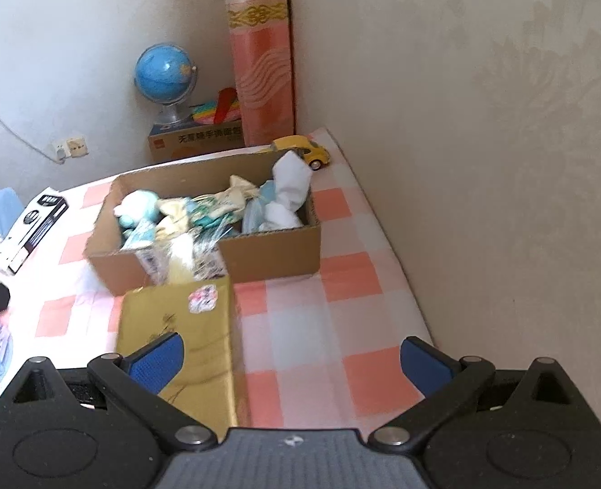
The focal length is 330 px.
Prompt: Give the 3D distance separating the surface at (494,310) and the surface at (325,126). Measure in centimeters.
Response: The distance is about 47.9 cm.

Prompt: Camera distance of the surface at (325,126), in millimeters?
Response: 588 mm from the camera.

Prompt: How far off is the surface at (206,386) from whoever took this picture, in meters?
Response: 0.196 m or so.

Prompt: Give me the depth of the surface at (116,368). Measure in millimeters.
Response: 76 mm, roughly.

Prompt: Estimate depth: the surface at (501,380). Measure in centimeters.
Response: It's 7.5 cm away.

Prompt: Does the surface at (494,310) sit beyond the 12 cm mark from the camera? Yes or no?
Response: Yes

